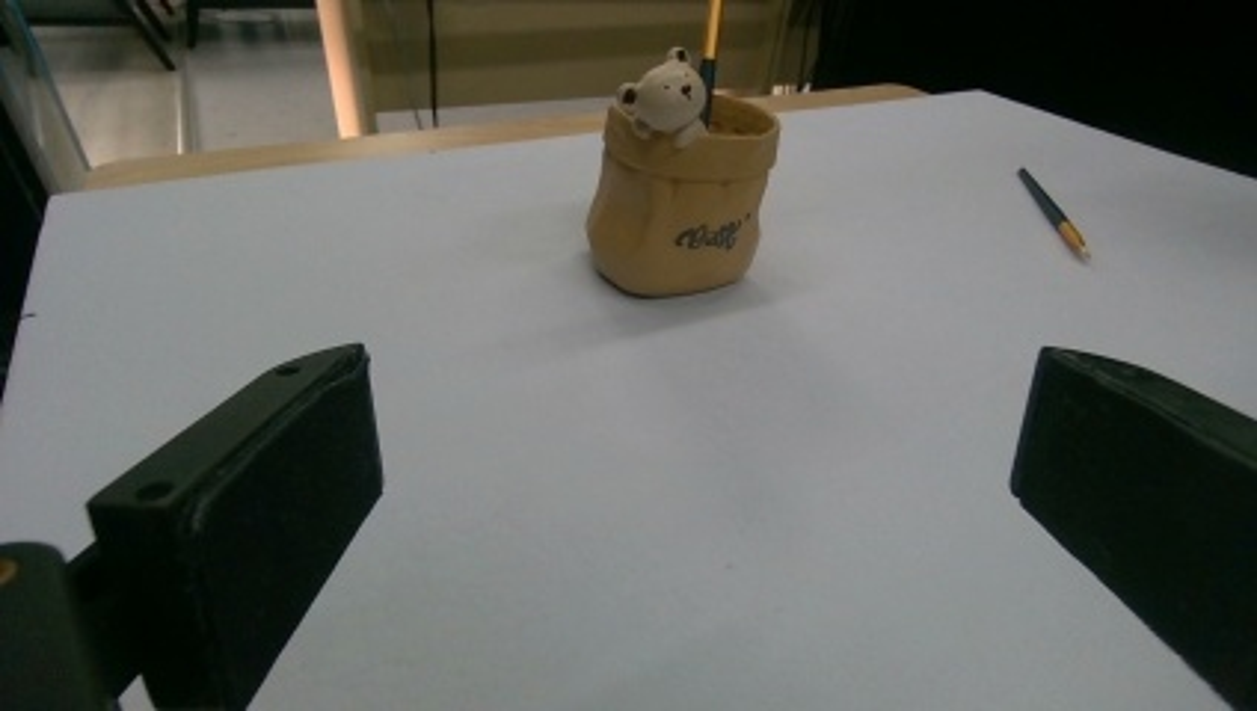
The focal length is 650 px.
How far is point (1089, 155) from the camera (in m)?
0.54
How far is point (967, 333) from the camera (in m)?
0.30
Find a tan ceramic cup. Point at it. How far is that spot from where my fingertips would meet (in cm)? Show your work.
Where the fingertips would meet: pixel (684, 366), depth ≈ 11.2 cm
Tan ceramic cup: pixel (674, 211), depth ≈ 27.6 cm
Forward = object depth - fingertip depth = 27.6 - 11.2 = 16.4 cm
Right of the fingertips ≈ 1.0 cm
Down from the fingertips ≈ -6.3 cm
Straight-line distance = √(forward² + right² + down²) = √(16.4² + 1.0² + (-6.3)²) = 17.6 cm
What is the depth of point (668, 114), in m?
0.25
